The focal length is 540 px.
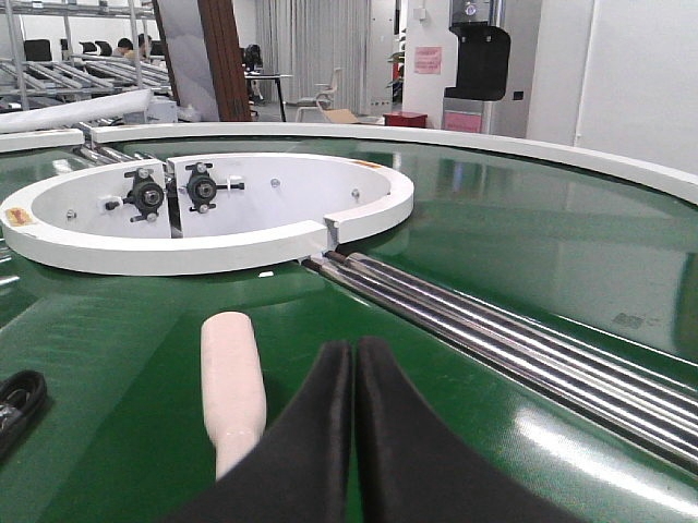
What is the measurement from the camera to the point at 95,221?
38.25 inches

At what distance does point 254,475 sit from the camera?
6.9 centimetres

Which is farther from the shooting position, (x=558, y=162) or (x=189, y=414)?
(x=558, y=162)

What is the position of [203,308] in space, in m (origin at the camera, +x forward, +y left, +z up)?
(0.556, 0.149, -0.066)

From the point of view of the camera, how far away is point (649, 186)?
42.29 inches

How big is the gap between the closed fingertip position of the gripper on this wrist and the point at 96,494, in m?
0.283

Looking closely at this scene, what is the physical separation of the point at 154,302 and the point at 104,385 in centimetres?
14.8

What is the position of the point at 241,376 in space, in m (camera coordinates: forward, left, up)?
(0.342, 0.068, -0.084)

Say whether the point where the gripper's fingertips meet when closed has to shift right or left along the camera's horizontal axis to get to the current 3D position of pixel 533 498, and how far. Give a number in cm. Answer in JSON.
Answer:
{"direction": "right", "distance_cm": 2.1}

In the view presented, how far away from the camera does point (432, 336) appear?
508 millimetres

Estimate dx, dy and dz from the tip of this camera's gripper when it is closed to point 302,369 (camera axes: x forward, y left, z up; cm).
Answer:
(33.4, 3.9, -7.6)

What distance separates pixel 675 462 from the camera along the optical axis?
1.157ft

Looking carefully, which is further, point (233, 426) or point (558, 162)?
point (558, 162)

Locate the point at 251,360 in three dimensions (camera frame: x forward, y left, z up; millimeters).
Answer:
(363, 65, -78)

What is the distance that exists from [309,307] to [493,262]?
0.870 feet

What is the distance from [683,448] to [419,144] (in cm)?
128.4

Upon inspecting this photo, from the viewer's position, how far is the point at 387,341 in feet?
1.636

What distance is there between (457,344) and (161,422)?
25.8 centimetres

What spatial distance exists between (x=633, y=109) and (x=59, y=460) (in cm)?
352.8

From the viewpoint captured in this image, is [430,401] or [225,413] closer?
[225,413]

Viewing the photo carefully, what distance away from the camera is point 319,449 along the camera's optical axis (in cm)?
7.5

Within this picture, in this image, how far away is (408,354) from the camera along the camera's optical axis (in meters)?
0.476

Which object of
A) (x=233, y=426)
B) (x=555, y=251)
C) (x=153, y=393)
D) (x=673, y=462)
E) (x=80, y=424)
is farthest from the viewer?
(x=555, y=251)

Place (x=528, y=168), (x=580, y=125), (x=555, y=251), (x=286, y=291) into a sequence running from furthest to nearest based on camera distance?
(x=580, y=125) → (x=528, y=168) → (x=555, y=251) → (x=286, y=291)

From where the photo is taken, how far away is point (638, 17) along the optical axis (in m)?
3.063

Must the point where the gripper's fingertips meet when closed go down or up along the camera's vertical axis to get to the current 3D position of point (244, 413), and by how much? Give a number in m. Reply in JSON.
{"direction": "down", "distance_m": 0.065}
